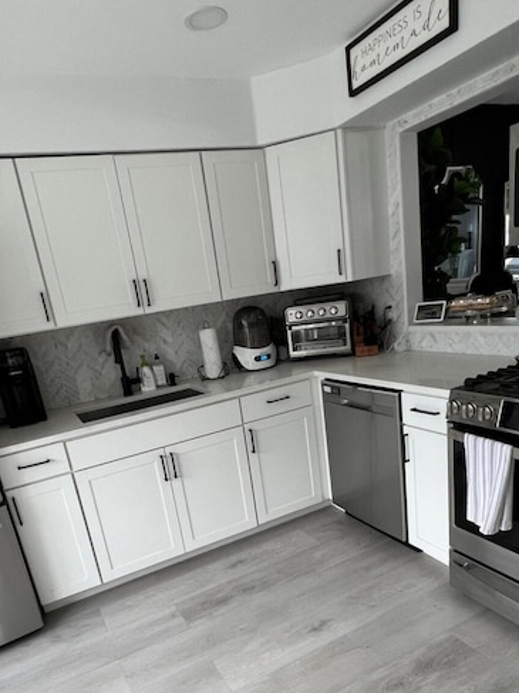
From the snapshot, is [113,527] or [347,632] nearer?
[347,632]

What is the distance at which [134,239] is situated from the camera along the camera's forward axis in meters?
2.76

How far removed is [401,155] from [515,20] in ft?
3.58

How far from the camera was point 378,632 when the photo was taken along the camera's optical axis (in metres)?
1.85

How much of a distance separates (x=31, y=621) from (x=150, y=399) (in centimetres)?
136

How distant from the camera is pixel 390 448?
93.6 inches

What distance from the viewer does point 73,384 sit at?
2.90 meters

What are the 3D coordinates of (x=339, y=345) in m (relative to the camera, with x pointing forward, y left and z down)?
(3.11, -0.50, 0.03)

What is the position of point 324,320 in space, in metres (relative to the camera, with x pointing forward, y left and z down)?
(3.11, -0.40, -0.11)

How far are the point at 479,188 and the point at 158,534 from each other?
3068 millimetres

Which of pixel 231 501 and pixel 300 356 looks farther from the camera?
pixel 300 356

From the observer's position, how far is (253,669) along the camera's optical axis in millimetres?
1712

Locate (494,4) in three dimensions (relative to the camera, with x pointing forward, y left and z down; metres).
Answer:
(2.05, -0.84, -1.18)

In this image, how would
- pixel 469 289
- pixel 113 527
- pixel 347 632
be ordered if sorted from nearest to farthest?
1. pixel 347 632
2. pixel 113 527
3. pixel 469 289

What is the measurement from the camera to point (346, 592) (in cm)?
213

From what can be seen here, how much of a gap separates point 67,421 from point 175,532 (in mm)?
841

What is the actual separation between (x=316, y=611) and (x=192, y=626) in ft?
1.93

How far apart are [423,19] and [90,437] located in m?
2.30

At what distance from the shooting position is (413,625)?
187 centimetres

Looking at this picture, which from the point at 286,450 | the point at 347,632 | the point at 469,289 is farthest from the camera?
the point at 469,289

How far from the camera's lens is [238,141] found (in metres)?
3.06

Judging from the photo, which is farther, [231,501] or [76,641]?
[231,501]

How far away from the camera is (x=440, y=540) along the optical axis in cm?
217
